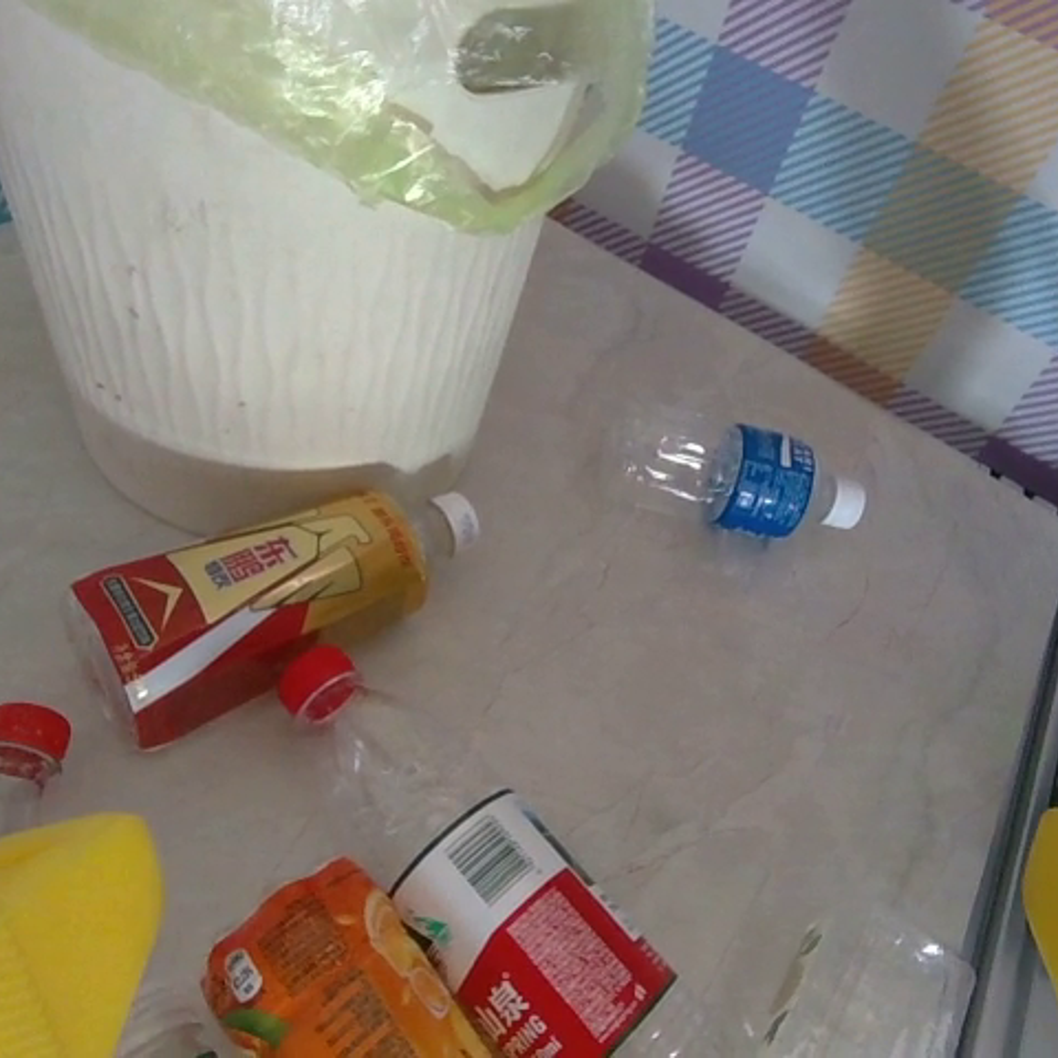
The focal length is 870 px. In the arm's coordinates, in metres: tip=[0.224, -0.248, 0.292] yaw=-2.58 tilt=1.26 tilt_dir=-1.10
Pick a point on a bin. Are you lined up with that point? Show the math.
Bin: at (225, 289)
Spot straight below the gripper: below the image
Gap right in the image ≈ -0.110 m
Gap up in the image ≈ 0.248 m
Image right, in the arm's axes = (cos(yaw), sin(yaw)) = (cos(-2.58), sin(-2.58)) = (-0.846, -0.533)
Image up, in the arm's axes = (-sin(yaw), cos(yaw)) = (0.533, -0.846)
Move = gap right * image right + gap up * image up = -0.110 * (-0.846, -0.533) + 0.248 * (0.533, -0.846) = (0.225, -0.151) m
Target = tip + move = (0.224, -0.248) + (0.225, -0.151) = (0.449, -0.399) m
Distance to move = sqrt(0.225^2 + (-0.151)^2) = 0.271 m
Lined up (within 0.02 m)? 0.271 >= 0.02, so no
